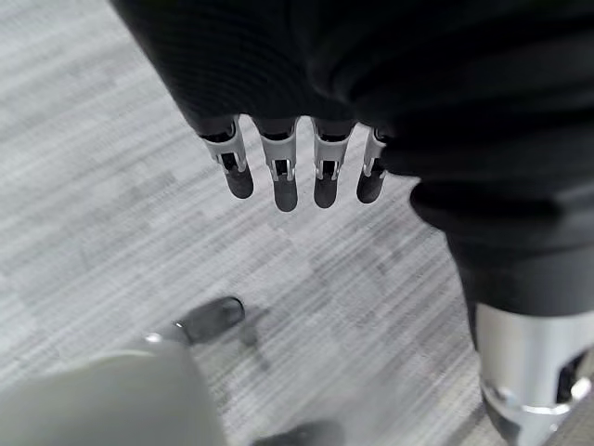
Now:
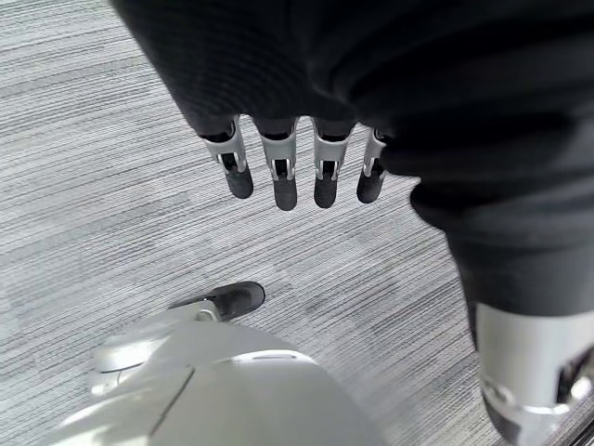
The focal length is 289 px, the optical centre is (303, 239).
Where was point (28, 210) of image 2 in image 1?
[24, 215]
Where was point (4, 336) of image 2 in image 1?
[24, 335]
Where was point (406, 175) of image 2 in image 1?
on the gripper
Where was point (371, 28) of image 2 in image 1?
on the gripper
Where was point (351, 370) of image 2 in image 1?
[362, 312]
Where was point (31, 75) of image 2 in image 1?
[0, 88]
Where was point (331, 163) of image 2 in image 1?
on the gripper
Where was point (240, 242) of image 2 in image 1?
[231, 211]
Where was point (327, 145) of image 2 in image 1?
on the gripper
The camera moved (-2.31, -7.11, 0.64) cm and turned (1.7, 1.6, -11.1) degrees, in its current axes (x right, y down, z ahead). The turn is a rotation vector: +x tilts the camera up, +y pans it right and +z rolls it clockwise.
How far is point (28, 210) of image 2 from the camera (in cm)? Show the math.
Match in image 1: (24, 215)
Lens distortion: small
With the camera's turn undone = (24, 215) rotated by (-1.7, -1.6, 11.1) degrees = (19, 168)
Parallax in y = 168 - 210 = -42 px
Pixels from centre = 168 - 239 = -71 px
Depth = (focal length · move down - pixels from centre · move ahead) / parallax = (289 · (-7.11) - (-71) · 0.64) / (-42) = (-2054.79 - (-45.44)) / (-42) = -2009.35 / (-42) = 47.8 cm
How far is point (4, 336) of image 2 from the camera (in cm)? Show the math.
Match in image 1: (24, 335)
Lens distortion: small
With the camera's turn undone = (24, 335) rotated by (-1.7, -1.6, 11.1) degrees = (-9, 289)
Parallax in y = 289 - 336 = -47 px
Pixels from centre = 289 - 239 = 50 px
Depth = (focal length · move down - pixels from centre · move ahead) / parallax = (289 · (-7.11) - 50 · 0.64) / (-47) = (-2054.79 - 32) / (-47) = -2086.79 / (-47) = 44.4 cm
